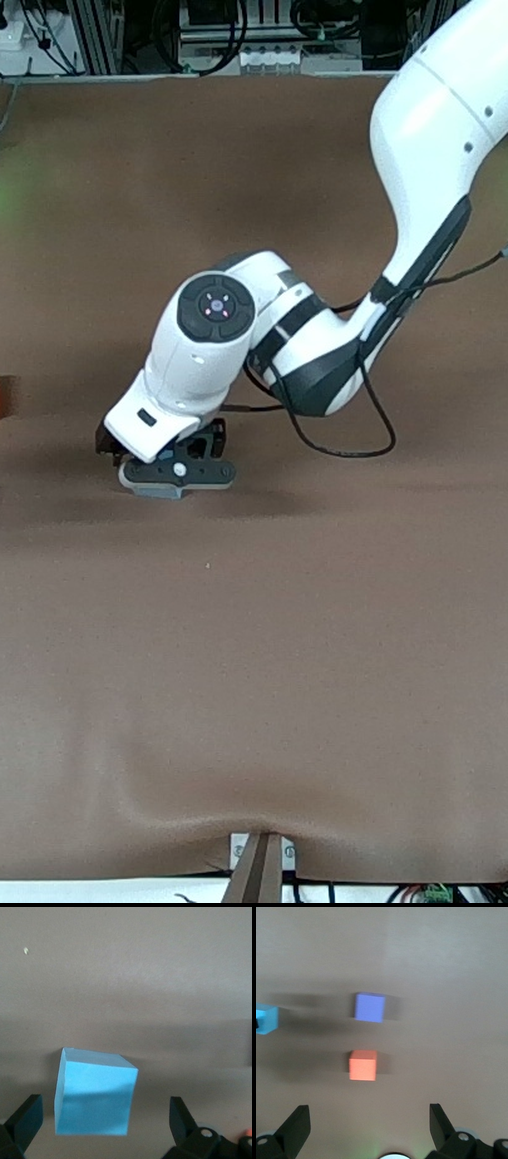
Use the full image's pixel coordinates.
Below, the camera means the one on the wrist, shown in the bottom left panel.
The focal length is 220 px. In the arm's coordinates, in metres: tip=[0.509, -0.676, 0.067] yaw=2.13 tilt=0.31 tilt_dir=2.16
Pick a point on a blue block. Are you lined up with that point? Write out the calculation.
Blue block: at (96, 1092)
Where the gripper would land: (106, 1109)
Error right in the image ≈ -0.008 m
Error up in the image ≈ 0.016 m
Image right, in the arm's axes = (cos(yaw), sin(yaw)) = (cos(2.13), sin(2.13)) = (-0.531, 0.848)
Image up, in the arm's axes = (-sin(yaw), cos(yaw)) = (-0.848, -0.531)
Move = error right × image right + error up × image up = -0.008 × (-0.531, 0.848) + 0.016 × (-0.848, -0.531) = (-0.009, -0.015) m
Target = tip + move = (0.509, -0.676) + (-0.009, -0.015) = (0.500, -0.691) m
Length of the move = √((-0.009)² + (-0.015)²) = 0.017 m
Lined up (within 0.02 m)? 0.017 < 0.02, so yes
